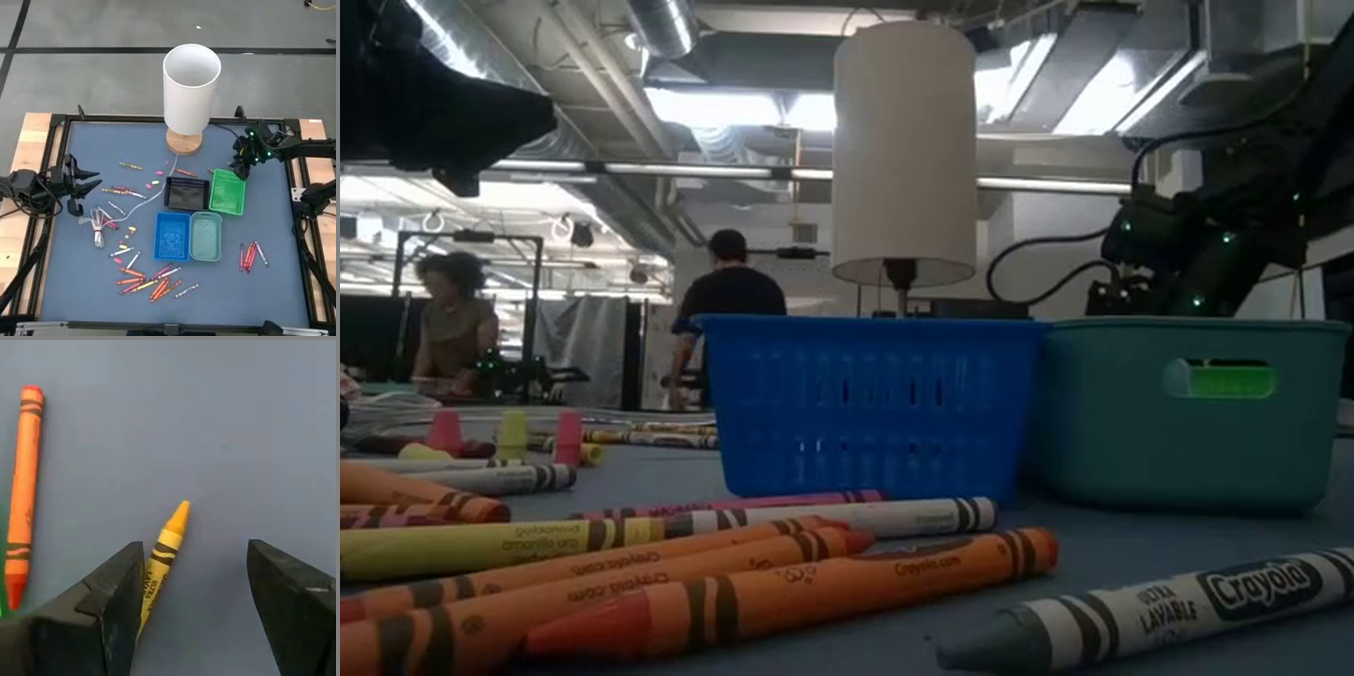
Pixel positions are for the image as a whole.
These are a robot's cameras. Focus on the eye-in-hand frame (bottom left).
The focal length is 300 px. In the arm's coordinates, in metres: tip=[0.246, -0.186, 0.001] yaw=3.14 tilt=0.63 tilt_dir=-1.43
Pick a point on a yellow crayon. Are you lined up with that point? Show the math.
Yellow crayon: pixel (166, 550)
Where the gripper would land if lowered vertically: (195, 560)
Offset right in the image ≈ -0.011 m
Offset up in the image ≈ 0.003 m
Image right, in the arm's axes = (cos(yaw), sin(yaw)) = (cos(3.14), sin(3.14)) = (-1.000, 0.002)
Image up, in the arm's axes = (-sin(yaw), cos(yaw)) = (-0.002, -1.000)
Move = offset right · image right + offset up · image up = -0.011 · (-1.000, 0.002) + 0.003 · (-0.002, -1.000) = (0.011, -0.003) m
Target = tip + move = (0.246, -0.186) + (0.011, -0.003) = (0.257, -0.189) m
Length of the move = √(0.011² + (-0.003)²) = 0.011 m
Lined up (within 0.02 m)? 0.011 < 0.02, so yes
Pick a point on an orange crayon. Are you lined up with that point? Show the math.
Orange crayon: pixel (22, 488)
Where the gripper would land if lowered vertically: (195, 560)
Offset right in the image ≈ -0.070 m
Offset up in the image ≈ 0.029 m
Image right, in the arm's axes = (cos(yaw), sin(yaw)) = (cos(3.14), sin(3.14)) = (-1.000, 0.002)
Image up, in the arm's axes = (-sin(yaw), cos(yaw)) = (-0.002, -1.000)
Move = offset right · image right + offset up · image up = -0.070 · (-1.000, 0.002) + 0.029 · (-0.002, -1.000) = (0.070, -0.029) m
Target = tip + move = (0.246, -0.186) + (0.070, -0.029) = (0.316, -0.215) m
Length of the move = √(0.070² + (-0.029)²) = 0.076 m
Lined up (within 0.02 m)? 0.076 ≥ 0.02, so no
